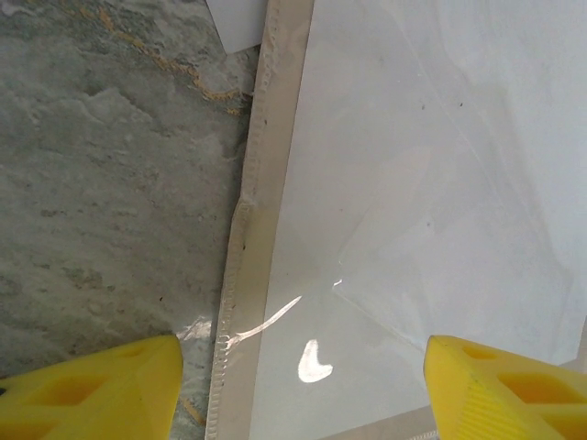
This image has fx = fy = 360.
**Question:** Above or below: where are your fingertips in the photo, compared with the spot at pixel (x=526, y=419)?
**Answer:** above

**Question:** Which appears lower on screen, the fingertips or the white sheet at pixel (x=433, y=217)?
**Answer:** the fingertips

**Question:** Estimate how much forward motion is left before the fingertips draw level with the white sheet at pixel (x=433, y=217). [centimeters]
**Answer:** 4.8

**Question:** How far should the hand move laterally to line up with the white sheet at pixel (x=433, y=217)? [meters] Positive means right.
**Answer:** +0.046

